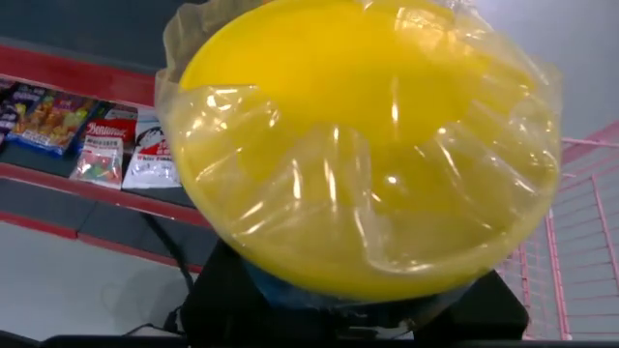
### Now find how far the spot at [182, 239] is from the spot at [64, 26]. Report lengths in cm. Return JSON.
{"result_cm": 84.3}

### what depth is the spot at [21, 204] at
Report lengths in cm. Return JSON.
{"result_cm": 114.8}

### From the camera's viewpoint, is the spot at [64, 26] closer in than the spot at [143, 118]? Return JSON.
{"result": true}

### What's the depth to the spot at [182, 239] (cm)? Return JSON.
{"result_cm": 110.4}

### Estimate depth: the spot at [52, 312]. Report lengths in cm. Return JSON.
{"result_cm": 105.4}

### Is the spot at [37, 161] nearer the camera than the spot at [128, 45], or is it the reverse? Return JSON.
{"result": "spot at [128, 45]"}

